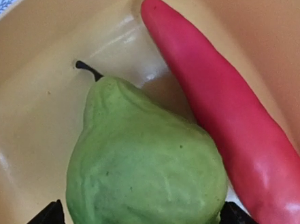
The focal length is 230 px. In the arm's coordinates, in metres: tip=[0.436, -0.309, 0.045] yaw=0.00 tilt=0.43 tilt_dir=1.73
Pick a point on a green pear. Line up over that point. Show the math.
Green pear: at (143, 189)
Spot straight below the gripper: (142, 215)
Error right in the picture: about 0.002 m
Error up in the picture: about 0.022 m
Picture right, in the arm's axes = (cos(yaw), sin(yaw)) = (cos(0.00), sin(0.00)) = (1.000, 0.000)
Picture up, in the arm's axes = (-sin(yaw), cos(yaw)) = (0.000, 1.000)
Move = error right * picture right + error up * picture up = 0.002 * (1.000, 0.000) + 0.022 * (0.000, 1.000) = (0.002, 0.022) m
New position = tip + move = (0.436, -0.309) + (0.002, 0.022) = (0.438, -0.287) m
Distance to move = sqrt(0.002^2 + 0.022^2) = 0.022 m
Lined up before the move (within 0.02 m)? 0.022 >= 0.02, so no
